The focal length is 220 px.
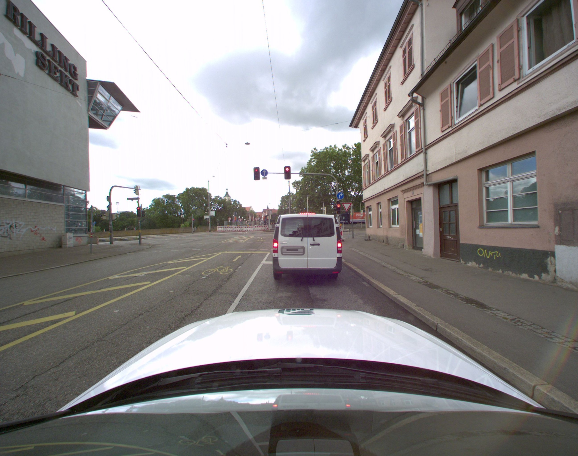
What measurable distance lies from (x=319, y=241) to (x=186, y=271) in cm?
491

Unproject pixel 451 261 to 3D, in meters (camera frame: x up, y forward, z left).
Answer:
(-1.27, 8.09, -5.91)

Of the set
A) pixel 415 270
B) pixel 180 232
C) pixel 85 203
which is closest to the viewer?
pixel 415 270

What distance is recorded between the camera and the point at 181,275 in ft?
21.9

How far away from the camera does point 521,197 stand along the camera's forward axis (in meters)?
5.72

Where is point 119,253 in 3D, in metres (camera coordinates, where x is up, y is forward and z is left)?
(-1.66, 13.48, 10.82)

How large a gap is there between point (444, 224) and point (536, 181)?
12.3ft

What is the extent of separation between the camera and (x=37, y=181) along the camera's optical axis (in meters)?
14.7

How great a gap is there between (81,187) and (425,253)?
24.4 meters

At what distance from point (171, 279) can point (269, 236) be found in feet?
64.1

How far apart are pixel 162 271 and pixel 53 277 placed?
3391 millimetres

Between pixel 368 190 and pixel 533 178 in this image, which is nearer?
pixel 533 178

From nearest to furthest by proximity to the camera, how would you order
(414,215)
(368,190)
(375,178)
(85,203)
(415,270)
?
(415,270) → (414,215) → (375,178) → (368,190) → (85,203)

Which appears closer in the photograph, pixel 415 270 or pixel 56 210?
pixel 415 270

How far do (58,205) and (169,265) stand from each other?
15.4 metres

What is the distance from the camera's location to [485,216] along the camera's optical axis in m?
6.79

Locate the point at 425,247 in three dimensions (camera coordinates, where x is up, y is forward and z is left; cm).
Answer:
(-93, 962, -588)

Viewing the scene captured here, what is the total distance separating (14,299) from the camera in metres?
4.87

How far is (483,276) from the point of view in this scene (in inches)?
229

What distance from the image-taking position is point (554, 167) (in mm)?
4827

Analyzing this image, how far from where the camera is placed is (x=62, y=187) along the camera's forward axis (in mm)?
16740

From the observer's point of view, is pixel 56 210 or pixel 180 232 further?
pixel 180 232

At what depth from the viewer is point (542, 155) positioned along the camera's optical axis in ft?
16.6
